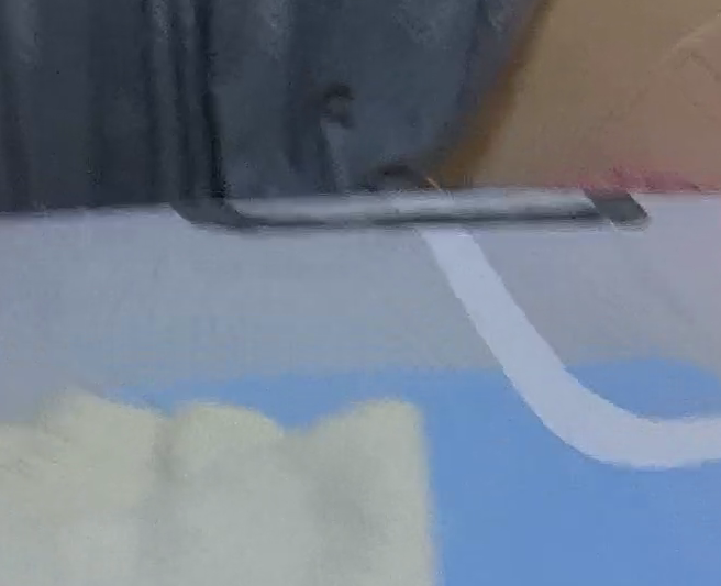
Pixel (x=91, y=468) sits 23.1cm from the camera.
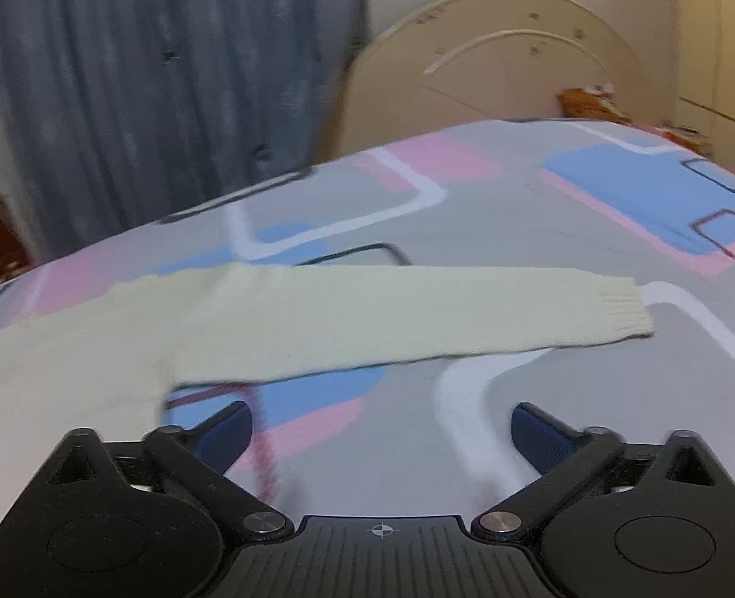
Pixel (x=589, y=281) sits 31.6cm from the camera.
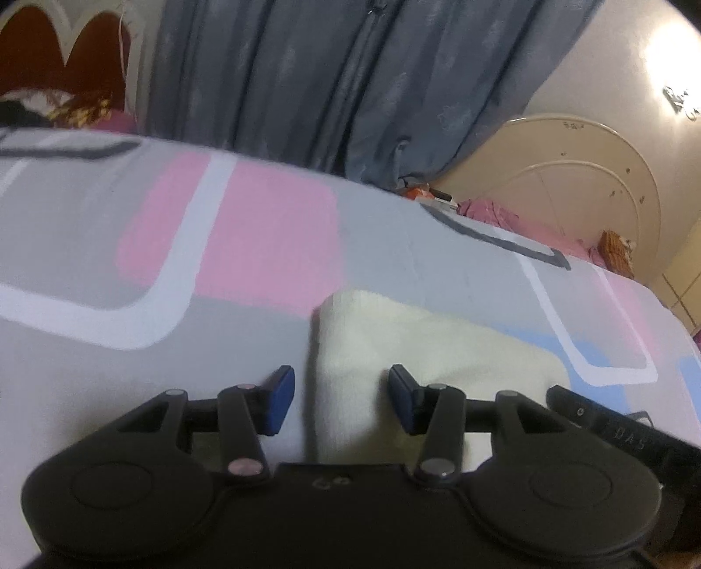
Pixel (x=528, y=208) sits 129.0cm from the camera.
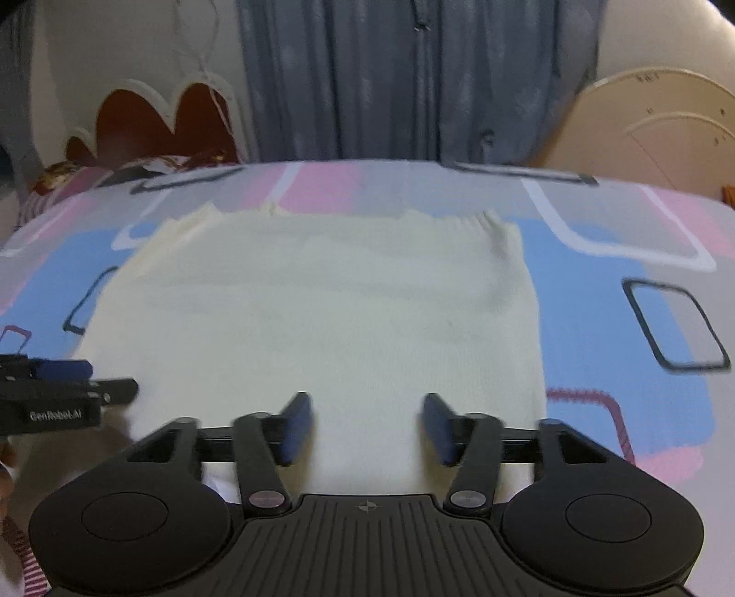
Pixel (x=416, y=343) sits 22.2cm from the camera.
